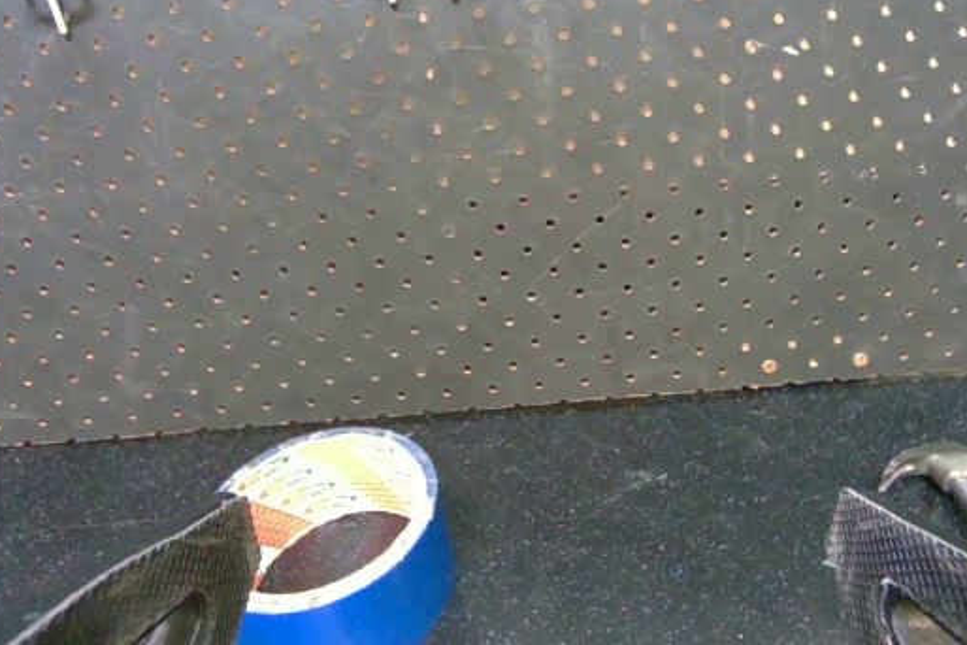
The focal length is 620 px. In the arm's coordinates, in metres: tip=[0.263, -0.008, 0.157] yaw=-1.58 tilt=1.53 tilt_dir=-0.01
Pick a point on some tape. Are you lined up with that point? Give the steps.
Tape: at (334, 596)
Where the gripper would land if lowered vertically: below the image
Error right in the image ≈ -0.075 m
Error up in the image ≈ 0.052 m
Image right, in the arm's axes = (cos(yaw), sin(yaw)) = (cos(-1.58), sin(-1.58)) = (-0.009, -1.000)
Image up, in the arm's axes = (-sin(yaw), cos(yaw)) = (1.000, -0.009)
Move = error right × image right + error up × image up = -0.075 × (-0.009, -1.000) + 0.052 × (1.000, -0.009) = (0.053, 0.075) m
Goal = tip + move = (0.263, -0.008) + (0.053, 0.075) = (0.316, 0.067) m
Distance to move = √(0.053² + 0.075²) = 0.092 m
Lined up (within 0.02 m)? 0.092 ≥ 0.02, so no
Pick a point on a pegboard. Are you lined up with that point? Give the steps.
Pegboard: at (619, 181)
Where the gripper would land if lowered vertically: below the image
Error right in the image ≈ 0.032 m
Error up in the image ≈ 0.230 m
Image right, in the arm's axes = (cos(yaw), sin(yaw)) = (cos(-1.58), sin(-1.58)) = (-0.009, -1.000)
Image up, in the arm's axes = (-sin(yaw), cos(yaw)) = (1.000, -0.009)
Move = error right × image right + error up × image up = 0.032 × (-0.009, -1.000) + 0.230 × (1.000, -0.009) = (0.230, -0.034) m
Goal = tip + move = (0.263, -0.008) + (0.230, -0.034) = (0.493, -0.042) m
Distance to move = √(0.230² + (-0.034)²) = 0.232 m
Lined up (within 0.02 m)? 0.232 ≥ 0.02, so no
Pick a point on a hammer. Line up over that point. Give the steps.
Hammer: at (954, 464)
Where the gripper would land if lowered vertically: below the image
Error right in the image ≈ 0.174 m
Error up in the image ≈ 0.136 m
Image right, in the arm's axes = (cos(yaw), sin(yaw)) = (cos(-1.58), sin(-1.58)) = (-0.009, -1.000)
Image up, in the arm's axes = (-sin(yaw), cos(yaw)) = (1.000, -0.009)
Move = error right × image right + error up × image up = 0.174 × (-0.009, -1.000) + 0.136 × (1.000, -0.009) = (0.134, -0.175) m
Goal = tip + move = (0.263, -0.008) + (0.134, -0.175) = (0.397, -0.183) m
Distance to move = √(0.134² + (-0.175)²) = 0.220 m
Lined up before moving (within 0.02 m)? 0.220 ≥ 0.02, so no
